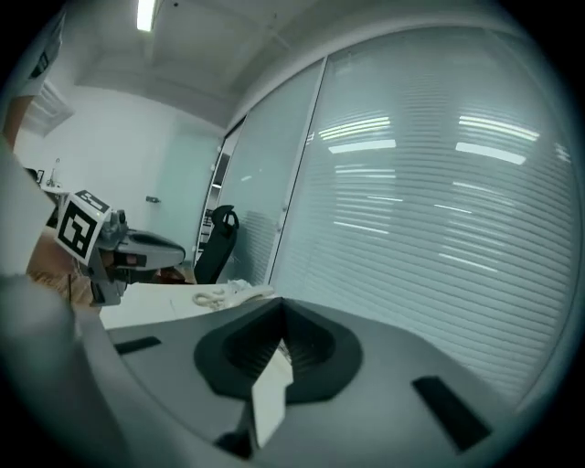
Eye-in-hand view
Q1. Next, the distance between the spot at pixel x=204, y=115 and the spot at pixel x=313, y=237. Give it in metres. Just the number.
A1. 2.830

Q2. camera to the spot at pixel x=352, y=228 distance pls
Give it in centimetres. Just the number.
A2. 42.0

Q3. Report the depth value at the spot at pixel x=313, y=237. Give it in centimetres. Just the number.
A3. 51.7

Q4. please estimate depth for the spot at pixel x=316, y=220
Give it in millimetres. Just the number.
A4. 516

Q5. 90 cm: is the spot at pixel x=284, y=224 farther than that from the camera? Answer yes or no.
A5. No

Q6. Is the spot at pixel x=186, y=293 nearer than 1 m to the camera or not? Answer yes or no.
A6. Yes

